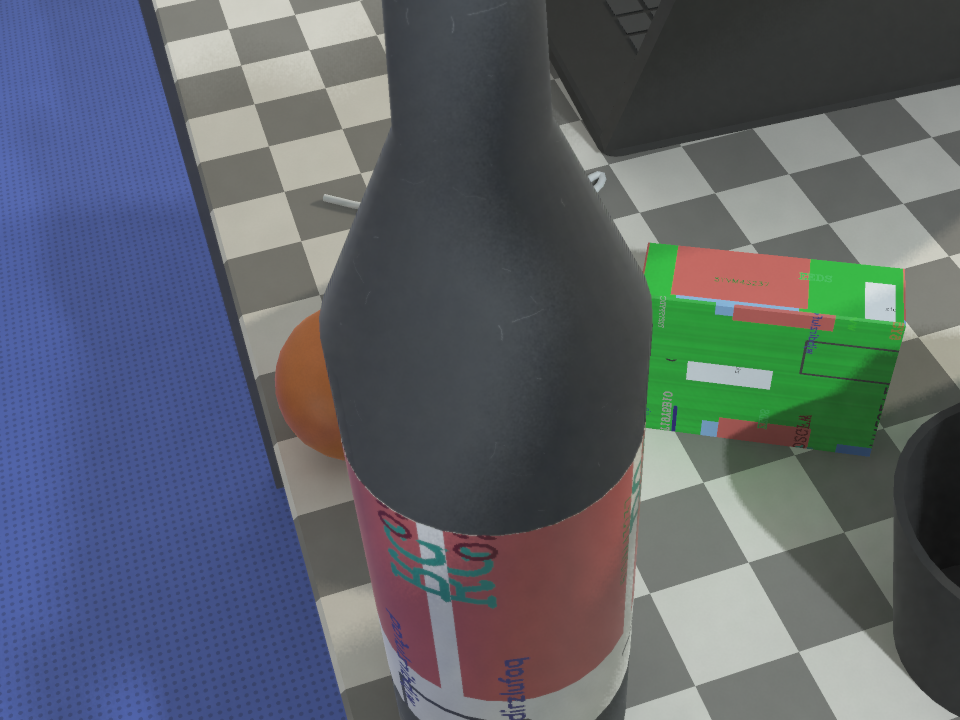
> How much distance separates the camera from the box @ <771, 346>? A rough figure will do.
45 centimeters
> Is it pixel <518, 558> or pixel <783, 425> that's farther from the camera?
pixel <783, 425>
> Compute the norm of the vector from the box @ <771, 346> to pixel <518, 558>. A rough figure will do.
19 centimeters
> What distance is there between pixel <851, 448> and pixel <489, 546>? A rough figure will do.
24 centimeters
